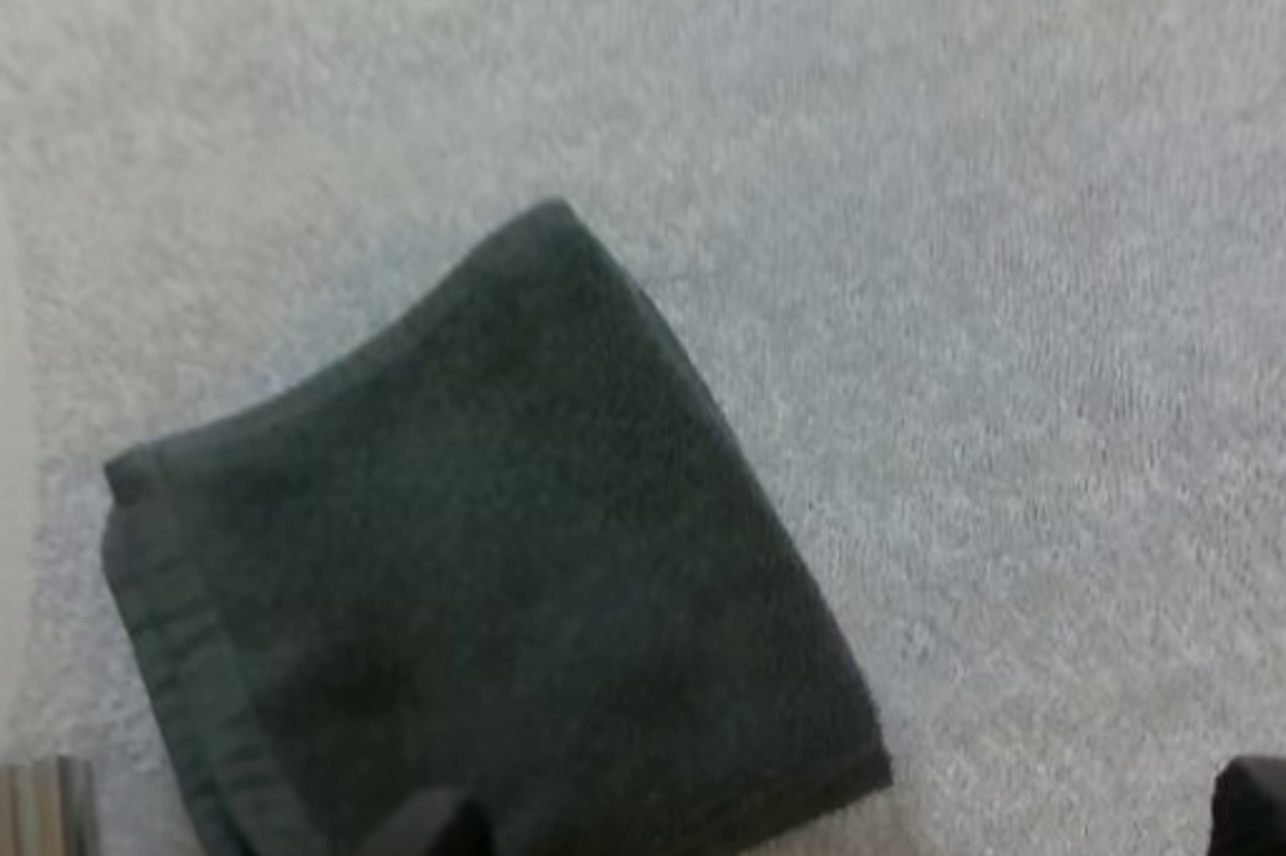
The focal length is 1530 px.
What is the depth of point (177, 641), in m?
0.358
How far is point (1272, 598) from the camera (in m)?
0.381
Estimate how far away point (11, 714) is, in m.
0.392
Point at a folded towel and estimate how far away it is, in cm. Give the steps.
Location: (498, 603)
Edges: (173, 764), (753, 475)
Size in the image = sqrt((753 - 173)^2 + (764 - 475)^2) = 648 px
Real size ≈ 14.8 cm
Depth = focal length * real size / size in the image = 1530 * 14.8 / 648 = 34.9 cm
